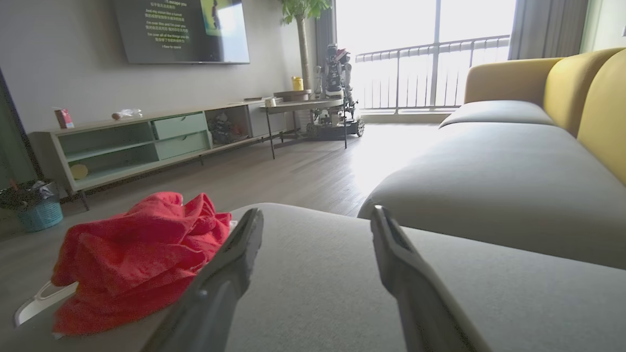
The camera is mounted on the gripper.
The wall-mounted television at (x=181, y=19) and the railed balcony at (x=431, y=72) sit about 2.65 m from each other.
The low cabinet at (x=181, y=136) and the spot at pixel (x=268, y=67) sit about 1.43 m from each other.
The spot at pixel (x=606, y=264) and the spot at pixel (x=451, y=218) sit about 0.23 m from each other.
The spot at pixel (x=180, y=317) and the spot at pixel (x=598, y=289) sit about 0.40 m from each other.
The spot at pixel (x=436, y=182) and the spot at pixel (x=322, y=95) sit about 2.35 m from each other.
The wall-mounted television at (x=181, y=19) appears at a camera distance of 2.11 m.
